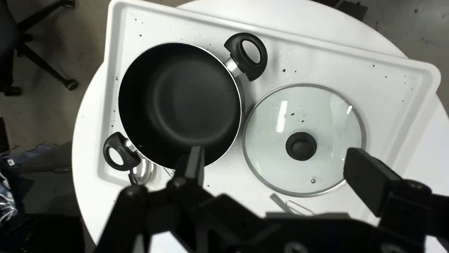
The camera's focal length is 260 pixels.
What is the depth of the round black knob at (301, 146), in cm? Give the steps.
True size ≈ 6.0 cm
Edge pixels: (285, 146), (316, 146)
Size in pixels = 316 - 285 = 31 px
Distance = focal length * true size / size in pixels = 260 * 6.0 / 31 = 50.3 cm
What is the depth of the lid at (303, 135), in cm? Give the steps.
True size ≈ 25.2 cm
Edge pixels: (274, 189), (330, 89)
Size in pixels = sqrt((330 - 274)^2 + (189 - 89)^2) = 115 px
Distance = focal length * true size / size in pixels = 260 * 25.2 / 115 = 57.0 cm
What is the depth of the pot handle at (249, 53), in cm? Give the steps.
True size ≈ 7.7 cm
Edge pixels: (235, 34), (262, 72)
Size in pixels = sqrt((262 - 235)^2 + (72 - 34)^2) = 47 px
Distance = focal length * true size / size in pixels = 260 * 7.7 / 47 = 42.6 cm
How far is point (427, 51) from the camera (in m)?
1.031
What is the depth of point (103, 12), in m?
1.284
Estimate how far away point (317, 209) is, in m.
0.587
